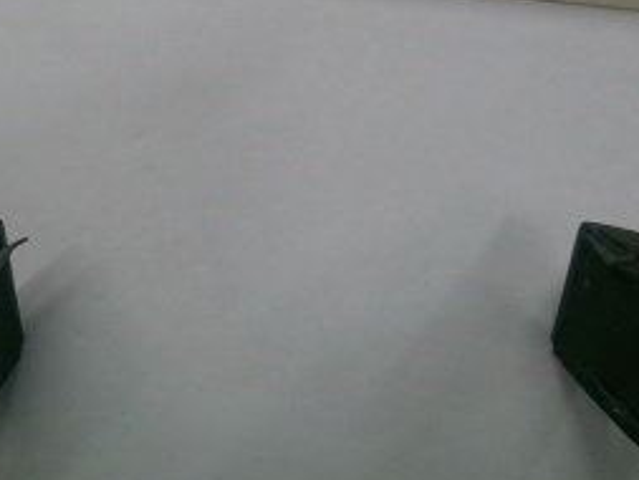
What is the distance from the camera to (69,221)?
9.9cm

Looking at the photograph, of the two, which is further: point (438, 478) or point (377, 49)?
point (377, 49)

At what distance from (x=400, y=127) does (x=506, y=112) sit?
0.076 ft

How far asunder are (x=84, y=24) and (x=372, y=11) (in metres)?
0.065

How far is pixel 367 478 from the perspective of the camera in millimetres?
88

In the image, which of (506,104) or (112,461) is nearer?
(112,461)

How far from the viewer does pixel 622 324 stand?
3.07 inches

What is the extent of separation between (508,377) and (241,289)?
0.048 m

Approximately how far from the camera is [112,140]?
0.106m

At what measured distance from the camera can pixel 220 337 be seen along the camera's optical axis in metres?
0.094

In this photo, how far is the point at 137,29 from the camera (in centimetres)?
11.8

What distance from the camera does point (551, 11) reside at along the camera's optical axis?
0.134 metres

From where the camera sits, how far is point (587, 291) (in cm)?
8.4

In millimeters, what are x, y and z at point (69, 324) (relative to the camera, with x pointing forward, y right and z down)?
(91, -44, 15)

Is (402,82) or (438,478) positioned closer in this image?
(438,478)

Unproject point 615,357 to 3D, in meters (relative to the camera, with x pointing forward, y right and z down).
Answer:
(0.080, 0.040, 0.016)

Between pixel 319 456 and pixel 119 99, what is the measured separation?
0.261ft

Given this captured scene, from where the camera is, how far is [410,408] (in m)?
0.093

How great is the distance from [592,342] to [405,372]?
2.8cm

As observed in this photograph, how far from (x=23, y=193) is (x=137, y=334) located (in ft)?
0.121

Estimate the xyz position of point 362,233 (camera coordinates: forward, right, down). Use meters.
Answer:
(0.105, 0.008, -0.001)
